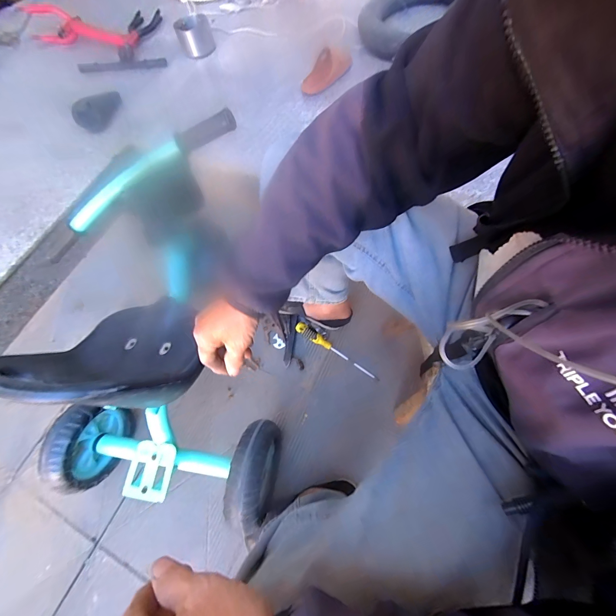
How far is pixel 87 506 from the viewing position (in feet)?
2.274

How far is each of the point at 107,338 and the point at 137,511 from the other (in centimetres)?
42.7

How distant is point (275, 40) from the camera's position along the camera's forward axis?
119.2cm

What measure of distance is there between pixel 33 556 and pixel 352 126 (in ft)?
3.380

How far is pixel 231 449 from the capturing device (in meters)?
0.715

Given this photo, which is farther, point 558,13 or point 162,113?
point 162,113

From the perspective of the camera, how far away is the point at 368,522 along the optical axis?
279 millimetres

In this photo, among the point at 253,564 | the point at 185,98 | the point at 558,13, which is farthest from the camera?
the point at 185,98

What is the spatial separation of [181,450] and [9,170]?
1131mm

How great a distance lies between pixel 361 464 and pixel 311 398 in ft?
0.601

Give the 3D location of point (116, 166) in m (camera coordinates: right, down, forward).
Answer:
(-0.606, -0.447, 0.950)

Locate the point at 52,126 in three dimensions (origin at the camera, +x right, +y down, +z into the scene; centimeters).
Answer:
(-91.9, -65.4, 107.8)

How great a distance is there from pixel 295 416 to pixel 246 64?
1276 mm

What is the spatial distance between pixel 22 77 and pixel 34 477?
1505 mm

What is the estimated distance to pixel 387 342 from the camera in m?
0.800

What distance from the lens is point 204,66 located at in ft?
3.858

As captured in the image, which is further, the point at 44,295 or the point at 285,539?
the point at 44,295

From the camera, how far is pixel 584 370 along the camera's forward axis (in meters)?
0.143

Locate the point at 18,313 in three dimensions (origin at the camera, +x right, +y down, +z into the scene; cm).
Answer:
(-84.6, 1.7, 87.5)

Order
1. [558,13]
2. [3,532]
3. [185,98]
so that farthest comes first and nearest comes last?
[185,98] > [3,532] > [558,13]

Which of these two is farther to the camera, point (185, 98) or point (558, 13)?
point (185, 98)

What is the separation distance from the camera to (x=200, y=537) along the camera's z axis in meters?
0.650

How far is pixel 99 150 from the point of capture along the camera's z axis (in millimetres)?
1042
